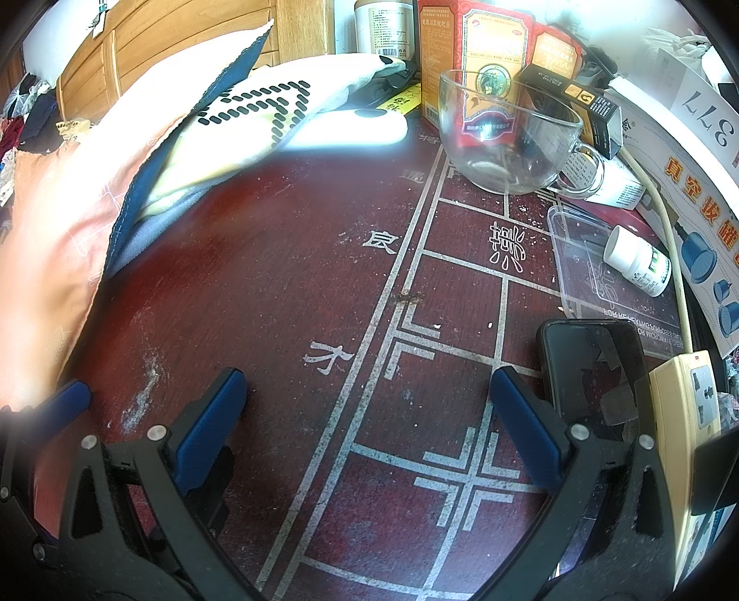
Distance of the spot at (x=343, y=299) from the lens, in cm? 13.3
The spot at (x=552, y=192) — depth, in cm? 18.9
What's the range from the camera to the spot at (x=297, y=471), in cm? 9.0
